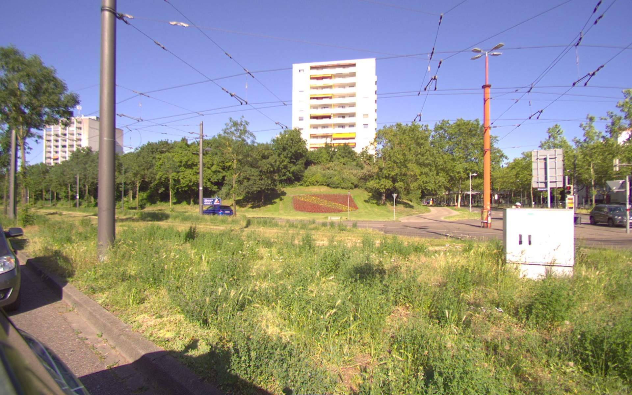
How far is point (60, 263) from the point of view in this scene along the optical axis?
21.5 feet

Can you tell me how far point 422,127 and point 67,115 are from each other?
71.1 metres

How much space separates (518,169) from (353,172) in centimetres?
3575

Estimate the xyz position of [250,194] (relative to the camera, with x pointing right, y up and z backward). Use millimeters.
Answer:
(-8075, 309, -43425)

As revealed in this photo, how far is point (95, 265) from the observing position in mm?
6660

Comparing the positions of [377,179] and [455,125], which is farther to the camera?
[455,125]

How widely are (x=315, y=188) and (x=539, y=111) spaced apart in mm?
41230

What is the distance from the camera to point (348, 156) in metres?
62.7

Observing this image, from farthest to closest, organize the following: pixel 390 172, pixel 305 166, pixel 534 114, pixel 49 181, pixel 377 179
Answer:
pixel 49 181, pixel 305 166, pixel 377 179, pixel 390 172, pixel 534 114

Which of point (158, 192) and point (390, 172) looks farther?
point (158, 192)

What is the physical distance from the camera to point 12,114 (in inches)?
565

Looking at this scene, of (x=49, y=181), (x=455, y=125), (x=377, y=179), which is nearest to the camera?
(x=377, y=179)

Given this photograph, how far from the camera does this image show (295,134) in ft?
176

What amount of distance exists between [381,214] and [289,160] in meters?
17.7

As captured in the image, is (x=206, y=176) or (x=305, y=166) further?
(x=305, y=166)

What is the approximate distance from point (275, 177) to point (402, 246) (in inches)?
1860

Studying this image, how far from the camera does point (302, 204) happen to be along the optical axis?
154ft

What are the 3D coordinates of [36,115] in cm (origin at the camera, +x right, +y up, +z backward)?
(-1249, 359, -1491)

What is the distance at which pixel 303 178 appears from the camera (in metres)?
54.0

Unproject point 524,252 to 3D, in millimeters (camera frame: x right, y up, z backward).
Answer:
(4244, -1088, -6521)

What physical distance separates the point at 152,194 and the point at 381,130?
170ft

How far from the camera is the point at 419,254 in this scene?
9172 millimetres

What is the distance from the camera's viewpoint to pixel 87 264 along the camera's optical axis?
21.6ft
